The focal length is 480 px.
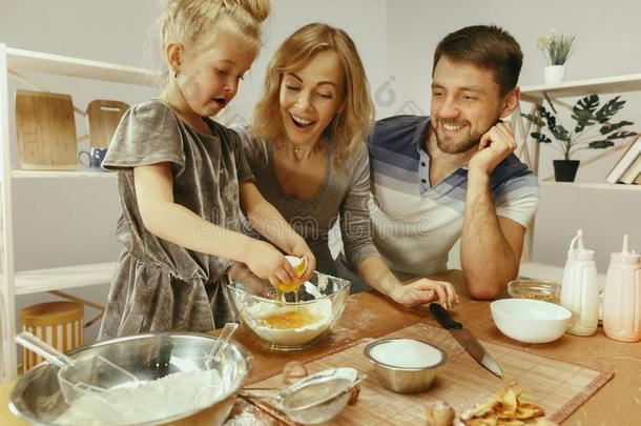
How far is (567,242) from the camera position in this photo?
276 centimetres

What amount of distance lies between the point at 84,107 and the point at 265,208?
61.1 inches

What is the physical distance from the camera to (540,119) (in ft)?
8.20

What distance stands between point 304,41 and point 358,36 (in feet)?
7.88

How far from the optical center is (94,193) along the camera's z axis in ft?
8.11

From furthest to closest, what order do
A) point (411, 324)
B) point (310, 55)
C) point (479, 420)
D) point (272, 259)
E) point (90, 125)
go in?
point (90, 125)
point (310, 55)
point (411, 324)
point (272, 259)
point (479, 420)

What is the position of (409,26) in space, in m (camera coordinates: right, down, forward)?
(0.65, -1.36, 3.49)

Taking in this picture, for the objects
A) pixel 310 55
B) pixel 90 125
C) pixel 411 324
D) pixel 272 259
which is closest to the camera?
pixel 272 259

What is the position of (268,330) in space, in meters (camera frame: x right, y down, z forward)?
(-0.09, 0.21, 0.86)

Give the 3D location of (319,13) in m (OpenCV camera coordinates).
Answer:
(0.00, -1.36, 3.25)

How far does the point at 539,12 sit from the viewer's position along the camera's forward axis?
2.79 meters

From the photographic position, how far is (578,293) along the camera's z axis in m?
1.01

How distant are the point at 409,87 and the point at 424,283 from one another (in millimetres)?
2617

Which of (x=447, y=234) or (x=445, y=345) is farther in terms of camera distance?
(x=447, y=234)

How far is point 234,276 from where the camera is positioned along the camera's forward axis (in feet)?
3.56

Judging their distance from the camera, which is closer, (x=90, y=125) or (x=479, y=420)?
(x=479, y=420)

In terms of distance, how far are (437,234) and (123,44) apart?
6.09 ft

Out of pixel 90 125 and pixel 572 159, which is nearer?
pixel 90 125

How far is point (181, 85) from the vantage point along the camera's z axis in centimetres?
111

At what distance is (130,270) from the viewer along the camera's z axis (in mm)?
1151

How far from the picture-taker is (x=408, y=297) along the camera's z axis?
3.76 ft

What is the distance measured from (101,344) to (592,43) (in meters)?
2.84

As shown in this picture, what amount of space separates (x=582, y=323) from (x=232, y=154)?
91 centimetres
